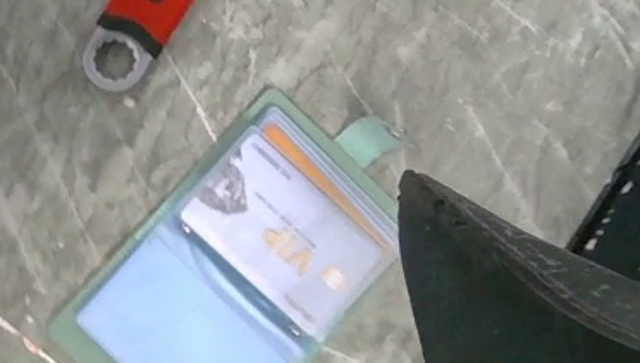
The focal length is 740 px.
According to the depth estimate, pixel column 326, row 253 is 14.3 inches from the camera.
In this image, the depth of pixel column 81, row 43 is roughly 13.7 inches.
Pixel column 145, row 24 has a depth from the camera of 13.5 inches.
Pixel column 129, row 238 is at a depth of 13.6 inches.
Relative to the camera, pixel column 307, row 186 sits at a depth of 14.2 inches.
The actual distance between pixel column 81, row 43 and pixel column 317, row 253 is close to 6.0 inches.
